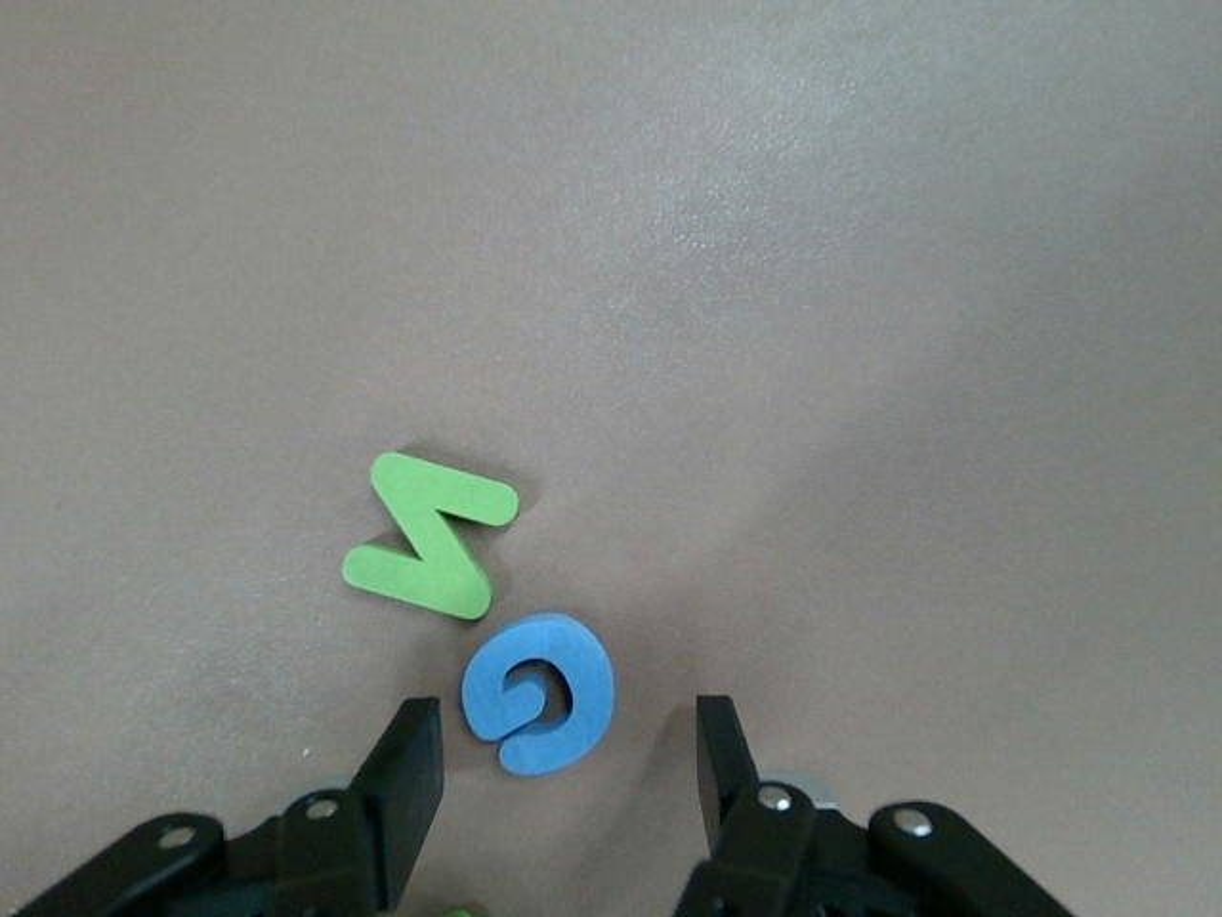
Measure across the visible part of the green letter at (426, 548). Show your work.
Actual span ≈ 2.9 cm
Edges: (411, 602), (450, 468)
Span in the image = √((450 − 411)² + (602 − 468)²) = 140 px
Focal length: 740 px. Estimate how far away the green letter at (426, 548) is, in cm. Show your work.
Depth = focal length × actual span ÷ span in the image = 740 × 2.9 ÷ 140 = 15.3 cm
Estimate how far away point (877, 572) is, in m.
0.167
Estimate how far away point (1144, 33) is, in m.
0.172
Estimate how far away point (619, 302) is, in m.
0.166
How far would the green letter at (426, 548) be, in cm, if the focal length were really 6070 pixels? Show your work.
Depth = focal length × actual span ÷ span in the image = 6070 × 2.9 ÷ 140 = 125.7 cm
